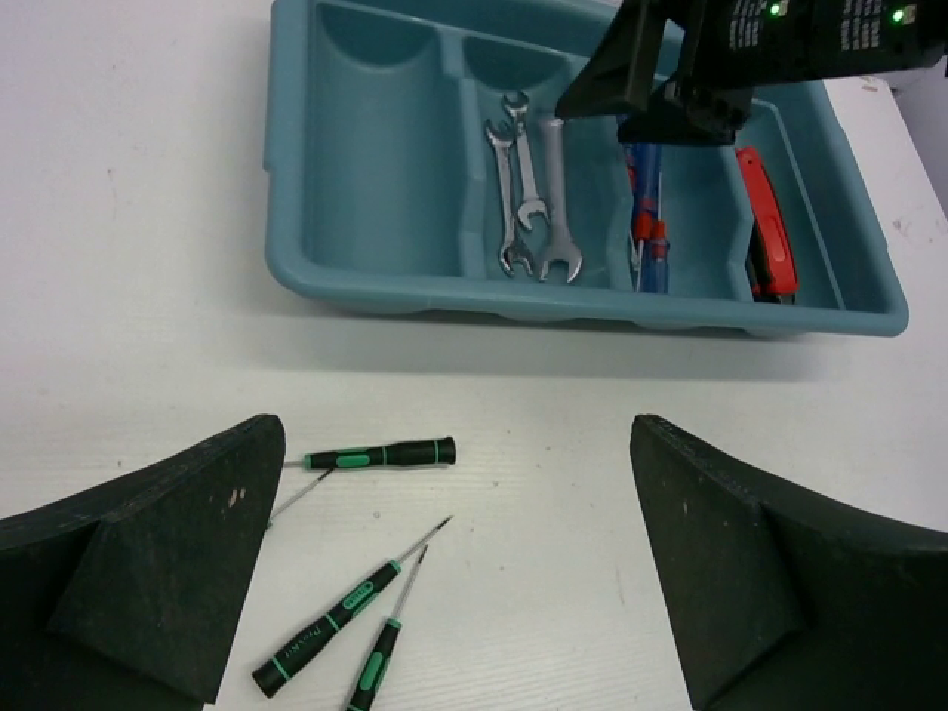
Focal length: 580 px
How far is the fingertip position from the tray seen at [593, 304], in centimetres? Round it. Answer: 24
